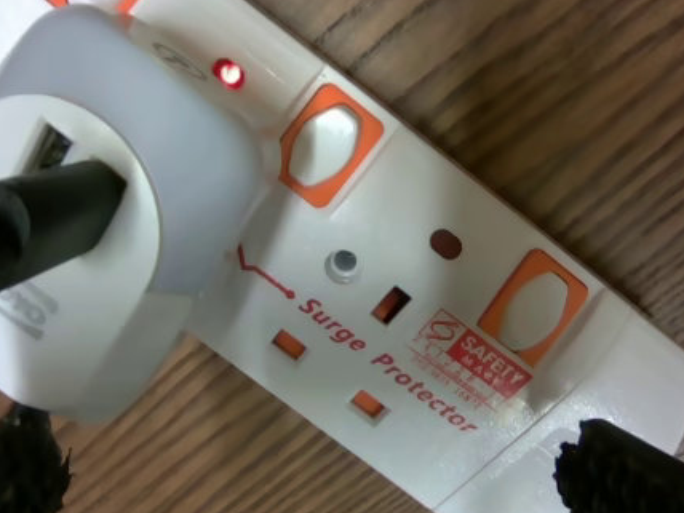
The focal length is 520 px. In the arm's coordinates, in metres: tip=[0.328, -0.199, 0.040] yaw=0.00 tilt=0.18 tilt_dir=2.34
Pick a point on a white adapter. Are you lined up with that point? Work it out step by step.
White adapter: pixel (103, 301)
Spot straight below the gripper: (336, 384)
Offset right in the image ≈ -0.032 m
Offset up in the image ≈ 0.031 m
Image right, in the arm's axes = (cos(yaw), sin(yaw)) = (cos(0.00), sin(0.00)) = (1.000, 0.000)
Image up, in the arm's axes = (-sin(yaw), cos(yaw)) = (0.000, 1.000)
Move = offset right × image right + offset up × image up = -0.032 × (1.000, 0.000) + 0.031 × (0.000, 1.000) = (-0.032, 0.031) m
Target = tip + move = (0.328, -0.199) + (-0.032, 0.031) = (0.296, -0.168) m
Distance to move = √((-0.032)² + 0.031²) = 0.045 m
Lined up (within 0.02 m)? 0.045 ≥ 0.02, so no
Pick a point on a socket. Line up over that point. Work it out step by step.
Socket: pixel (459, 320)
Spot straight below the gripper: (336, 384)
Offset right in the image ≈ 0.025 m
Offset up in the image ≈ 0.017 m
Image right, in the arm's axes = (cos(yaw), sin(yaw)) = (cos(0.00), sin(0.00)) = (1.000, 0.000)
Image up, in the arm's axes = (-sin(yaw), cos(yaw)) = (0.000, 1.000)
Move = offset right × image right + offset up × image up = 0.025 × (1.000, 0.000) + 0.017 × (0.000, 1.000) = (0.025, 0.017) m
Target = tip + move = (0.328, -0.199) + (0.025, 0.017) = (0.353, -0.182) m
Distance to move = √(0.025² + 0.017²) = 0.030 m
Lined up before the move (within 0.02 m)? 0.030 ≥ 0.02, so no
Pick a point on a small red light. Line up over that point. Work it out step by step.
Small red light: pixel (230, 74)
Spot straight below the gripper: (336, 384)
Offset right in the image ≈ -0.021 m
Offset up in the image ≈ 0.064 m
Image right, in the arm's axes = (cos(yaw), sin(yaw)) = (cos(0.00), sin(0.00)) = (1.000, 0.000)
Image up, in the arm's axes = (-sin(yaw), cos(yaw)) = (0.000, 1.000)
Move = offset right × image right + offset up × image up = -0.021 × (1.000, 0.000) + 0.064 × (0.000, 1.000) = (-0.021, 0.064) m
Target = tip + move = (0.328, -0.199) + (-0.021, 0.064) = (0.307, -0.135) m
Distance to move = √((-0.021)² + 0.064²) = 0.067 m
Lined up before the move (within 0.02 m)? 0.067 ≥ 0.02, so no
